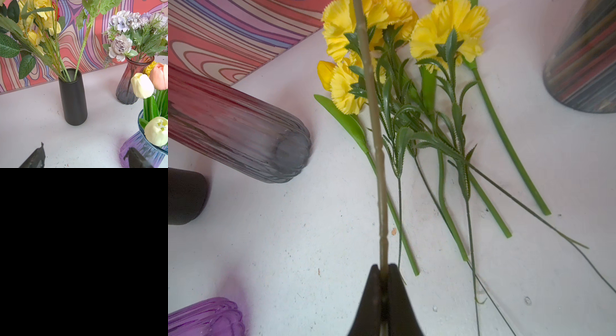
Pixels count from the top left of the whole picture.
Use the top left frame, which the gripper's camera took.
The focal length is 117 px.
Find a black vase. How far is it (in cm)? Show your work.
Pixel: (73, 98)
Edge pixels: (61, 100), (85, 97)
Apparent span = √((85 − 61)² + (100 − 97)²) = 24 px
True span ≈ 8.0 cm
Depth = focal length × true span ÷ apparent span = 117 × 8.0 ÷ 24 = 39.0 cm
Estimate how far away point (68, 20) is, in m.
0.535
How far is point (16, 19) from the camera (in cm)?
22.8
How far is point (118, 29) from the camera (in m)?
0.351
